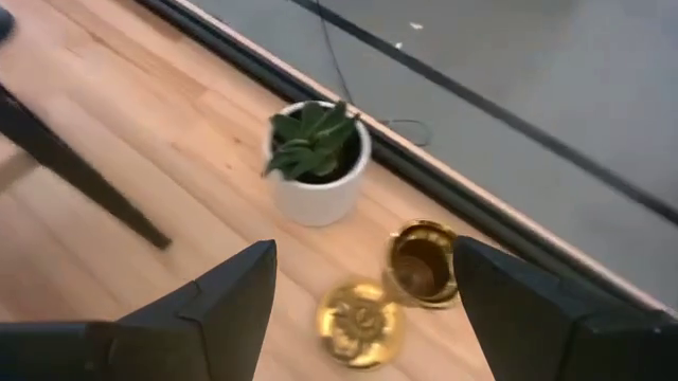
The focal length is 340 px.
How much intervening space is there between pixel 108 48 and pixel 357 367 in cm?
40.6

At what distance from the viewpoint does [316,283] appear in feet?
0.896

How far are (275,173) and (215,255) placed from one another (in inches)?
3.77

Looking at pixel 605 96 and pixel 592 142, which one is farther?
pixel 605 96

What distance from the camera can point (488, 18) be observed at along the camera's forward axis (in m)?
1.765

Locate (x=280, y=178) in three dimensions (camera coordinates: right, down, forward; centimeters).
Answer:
(-3.9, -0.9, 23.2)

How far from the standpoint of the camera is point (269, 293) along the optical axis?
9.4cm

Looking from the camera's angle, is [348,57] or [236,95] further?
[348,57]

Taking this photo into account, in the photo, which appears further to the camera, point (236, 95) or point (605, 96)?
point (605, 96)

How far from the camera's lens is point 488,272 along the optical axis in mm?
85

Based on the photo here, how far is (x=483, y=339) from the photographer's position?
8.8 centimetres

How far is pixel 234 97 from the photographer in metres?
0.351

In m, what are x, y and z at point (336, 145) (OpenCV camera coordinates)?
(-0.001, -0.032, 0.234)

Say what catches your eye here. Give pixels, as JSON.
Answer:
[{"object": "gold candle stick holder", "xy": [396, 287]}]

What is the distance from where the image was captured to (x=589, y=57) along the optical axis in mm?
1682

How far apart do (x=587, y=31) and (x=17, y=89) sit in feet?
7.494

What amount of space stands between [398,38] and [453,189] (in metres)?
1.556

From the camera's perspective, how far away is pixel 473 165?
4.453 ft
